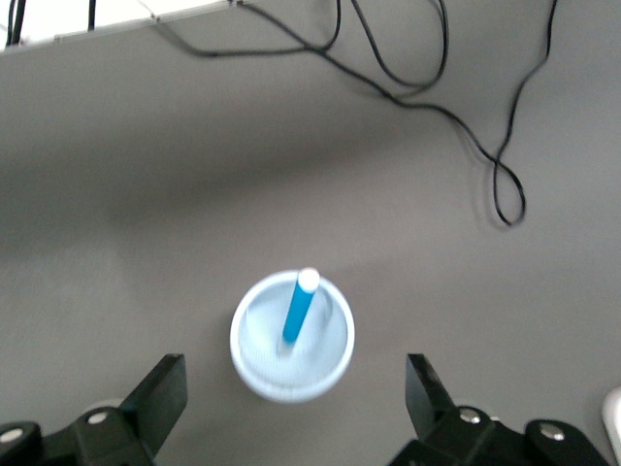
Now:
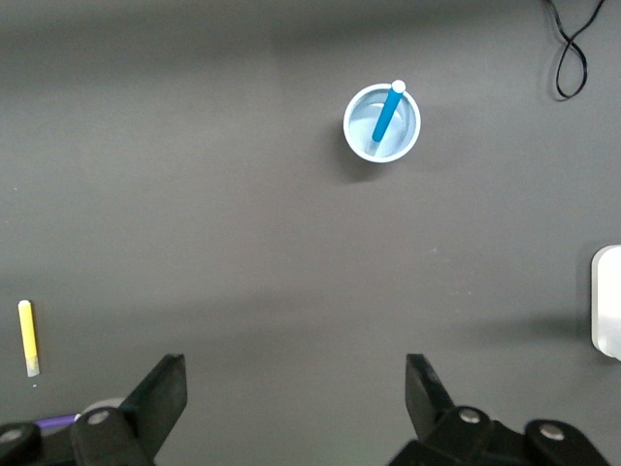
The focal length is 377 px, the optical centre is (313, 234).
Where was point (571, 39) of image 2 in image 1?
[496, 158]
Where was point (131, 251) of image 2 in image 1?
out of view
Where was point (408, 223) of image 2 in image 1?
[364, 438]
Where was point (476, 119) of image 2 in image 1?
[417, 272]
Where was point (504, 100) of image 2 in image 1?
[443, 240]
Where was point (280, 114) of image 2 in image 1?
[136, 320]
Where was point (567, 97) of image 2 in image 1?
[511, 224]
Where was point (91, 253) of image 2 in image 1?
out of view
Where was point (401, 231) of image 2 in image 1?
[356, 453]
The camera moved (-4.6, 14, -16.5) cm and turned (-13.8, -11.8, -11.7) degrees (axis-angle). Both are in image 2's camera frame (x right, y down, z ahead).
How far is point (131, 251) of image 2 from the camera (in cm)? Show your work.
In image 1: out of view, so can't triangulate
Estimated depth ≈ 59.1 cm
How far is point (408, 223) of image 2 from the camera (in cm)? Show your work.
In image 1: (364, 438)
Lens distortion: small
Corrected for the turn = (364, 438) rotated by (13.8, 11.8, 11.7) degrees = (405, 351)
Shift in y = 351 - 223 = 128 px
Pixels from centre = 351 - 234 = 117 px
Depth = (focal length × move down - pixels from centre × move ahead) / shift = (377 × 14 - 117 × (-16.5)) / 128 = (5278 - (-1930.5)) / 128 = 7208.5 / 128 = 56.3 cm
